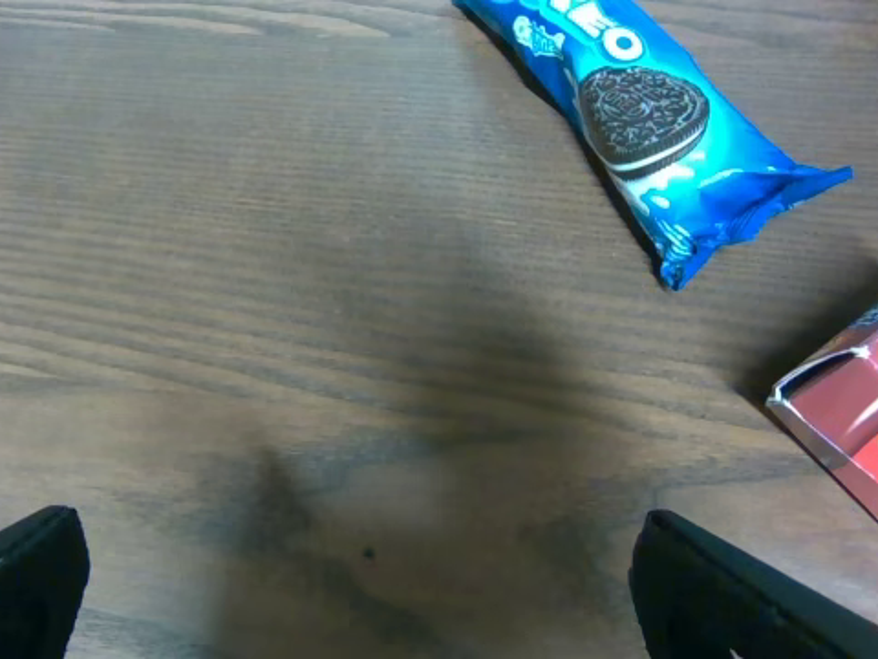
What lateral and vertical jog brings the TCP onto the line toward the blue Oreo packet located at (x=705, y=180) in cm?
right 10.9 and up 3.4
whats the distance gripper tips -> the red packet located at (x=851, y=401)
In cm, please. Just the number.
13.5
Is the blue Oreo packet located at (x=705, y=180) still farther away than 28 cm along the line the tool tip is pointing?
no
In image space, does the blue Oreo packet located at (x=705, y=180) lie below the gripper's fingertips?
no
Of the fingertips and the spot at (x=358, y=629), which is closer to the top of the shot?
the fingertips
